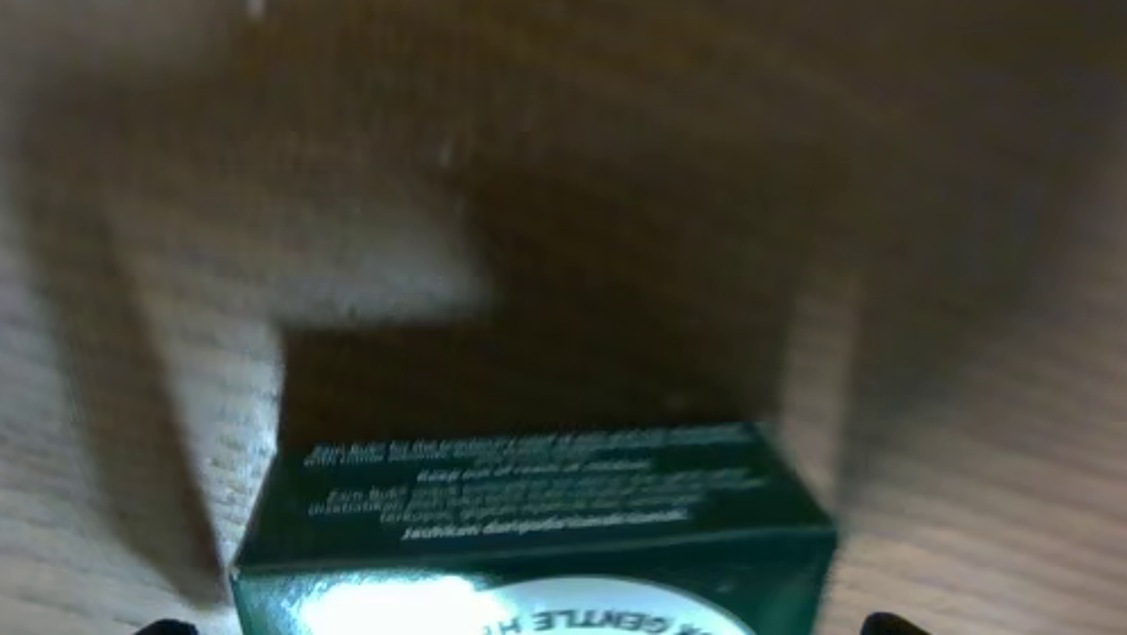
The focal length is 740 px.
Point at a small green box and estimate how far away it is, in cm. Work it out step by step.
Pixel: (529, 599)
Opposite edges: (241, 613), (815, 613)
Apparent size = 815 − 241 = 574 px
Real size ≈ 6.0 cm
Distance = focal length × real size ÷ apparent size = 740 × 6.0 ÷ 574 = 7.7 cm
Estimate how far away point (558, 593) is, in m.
0.075
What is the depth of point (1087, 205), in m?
0.092
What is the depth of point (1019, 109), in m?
0.085
